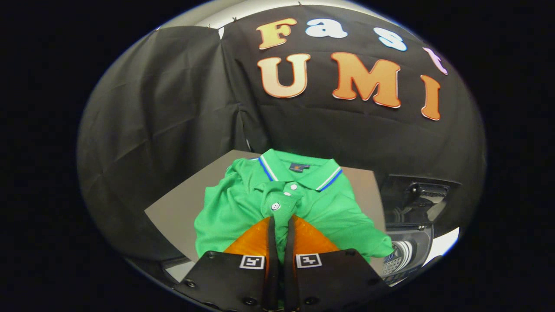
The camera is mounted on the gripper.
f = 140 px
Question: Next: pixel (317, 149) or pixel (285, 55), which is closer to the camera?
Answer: Pixel (285, 55) is the nearer one.

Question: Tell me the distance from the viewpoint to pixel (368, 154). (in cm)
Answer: 72.3 centimetres or so.

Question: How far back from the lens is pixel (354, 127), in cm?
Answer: 68.4 centimetres or so.

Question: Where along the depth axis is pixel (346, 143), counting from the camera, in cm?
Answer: It's 75.3 centimetres away.

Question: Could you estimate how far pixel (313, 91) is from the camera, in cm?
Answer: Pixel (313, 91) sits about 66.2 centimetres away.

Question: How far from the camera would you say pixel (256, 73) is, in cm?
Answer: Estimated at 68.2 centimetres.

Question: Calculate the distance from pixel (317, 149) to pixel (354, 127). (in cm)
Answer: It comes to 28.3 centimetres.

